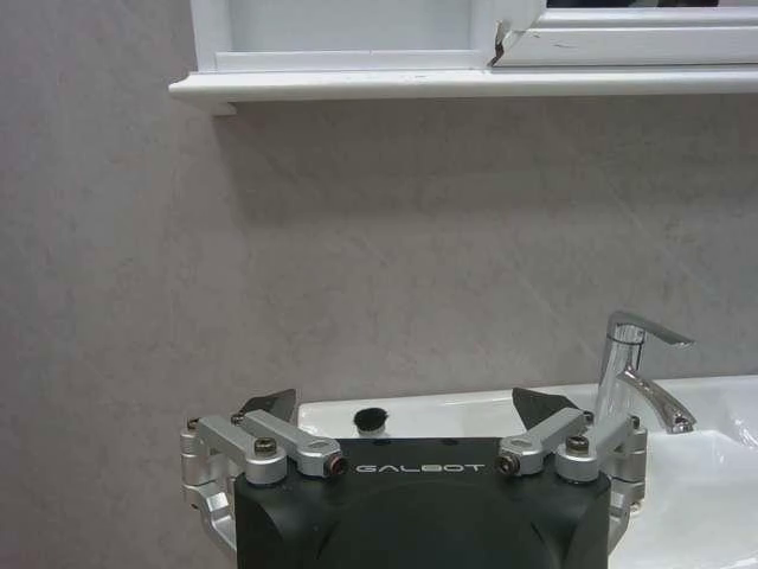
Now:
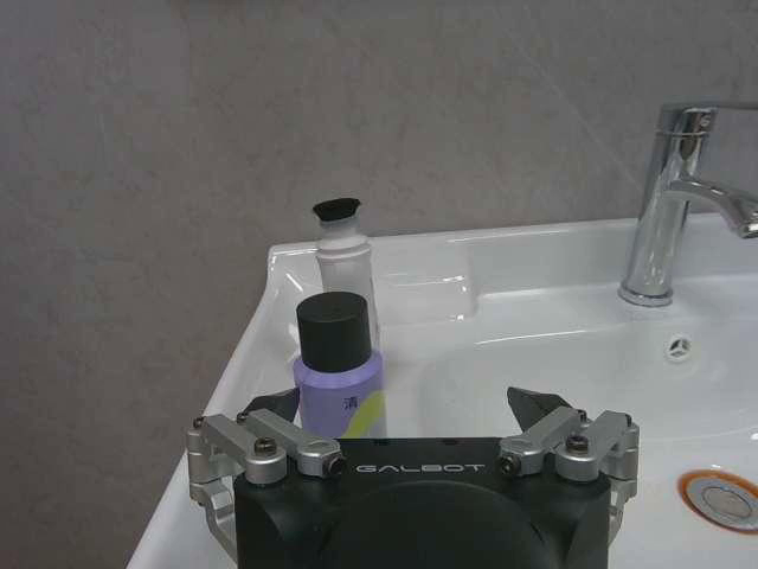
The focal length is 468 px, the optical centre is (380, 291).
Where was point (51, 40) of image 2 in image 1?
[140, 249]
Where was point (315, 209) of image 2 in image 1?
[354, 418]
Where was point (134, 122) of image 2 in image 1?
[196, 307]
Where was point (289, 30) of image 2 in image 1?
[326, 245]
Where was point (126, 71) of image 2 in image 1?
[195, 271]
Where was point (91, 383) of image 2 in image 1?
[129, 515]
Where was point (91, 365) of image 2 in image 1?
[132, 500]
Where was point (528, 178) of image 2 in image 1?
[510, 352]
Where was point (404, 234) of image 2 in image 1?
[409, 394]
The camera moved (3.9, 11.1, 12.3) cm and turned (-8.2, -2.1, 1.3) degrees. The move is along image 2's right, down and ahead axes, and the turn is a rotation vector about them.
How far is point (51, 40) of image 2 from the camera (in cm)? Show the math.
Same point in image 1: (140, 249)
Lens distortion: small
Without the rotation = (140, 249) rotated by (8.2, 2.1, -1.3) degrees = (155, 187)
Parallax in y = 187 - 40 = 147 px
Pixels from centre = 187 - 291 = -104 px
Depth = (focal length · move down - pixels from centre · move ahead) / parallax = (468 · 11.1 - (-104) · 12.3) / 147 = (5194.8 - (-1279.2)) / 147 = 6474 / 147 = 44.0 cm
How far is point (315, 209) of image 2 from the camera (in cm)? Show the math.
Same point in image 1: (354, 418)
Lens distortion: small
Without the rotation = (354, 418) rotated by (8.2, 2.1, -1.3) degrees = (374, 349)
Parallax in y = 349 - 209 = 140 px
Pixels from centre = 349 - 291 = 58 px
Depth = (focal length · move down - pixels from centre · move ahead) / parallax = (468 · 11.1 - 58 · 12.3) / 140 = (5194.8 - 713.4) / 140 = 4481.4 / 140 = 32.0 cm
